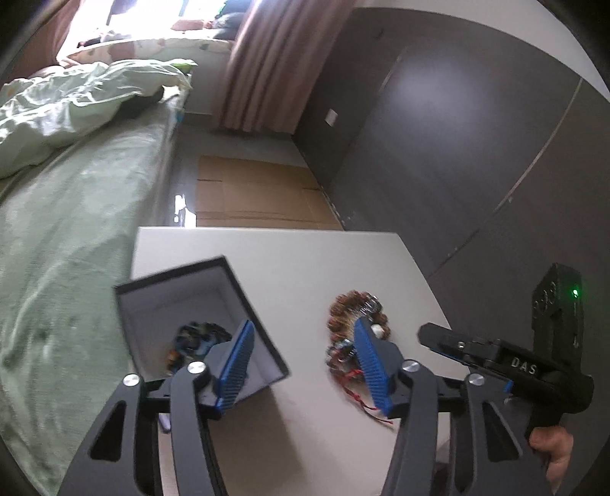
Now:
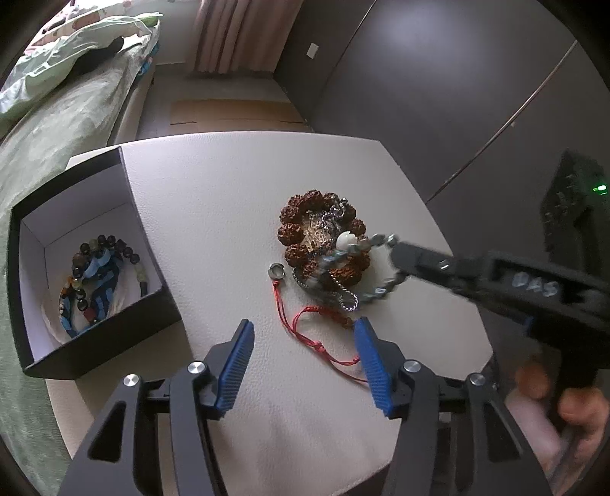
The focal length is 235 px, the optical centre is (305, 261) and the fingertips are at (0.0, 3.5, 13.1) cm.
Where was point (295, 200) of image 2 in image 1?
[341, 298]
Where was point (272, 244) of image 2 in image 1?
[325, 331]
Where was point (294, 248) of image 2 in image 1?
[339, 335]
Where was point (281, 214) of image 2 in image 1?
[331, 308]
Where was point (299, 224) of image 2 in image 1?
[344, 317]
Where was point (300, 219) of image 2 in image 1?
[344, 313]
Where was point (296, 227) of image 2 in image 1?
[341, 320]
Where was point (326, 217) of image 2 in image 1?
[363, 311]
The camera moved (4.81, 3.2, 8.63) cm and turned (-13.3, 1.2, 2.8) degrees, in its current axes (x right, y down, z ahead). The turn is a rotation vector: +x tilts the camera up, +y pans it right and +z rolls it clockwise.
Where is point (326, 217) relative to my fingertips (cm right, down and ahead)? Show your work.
Match in image 1: (363, 311)
Lens distortion: too large to triangulate
Depth ~ 20.6 cm
Right of the camera = (x - centre x) * depth / focal length = (326 - 305) * 20.6 / 235 = 1.8 cm
Down from the camera = (y - centre y) * depth / focal length = (217 - 261) * 20.6 / 235 = -3.9 cm
Offset = (right, down, depth) - fingertips = (1.8, -3.9, 20.6) - (0.0, 3.5, 13.1) = (1.8, -7.4, 7.5) cm
Between the fingers? no
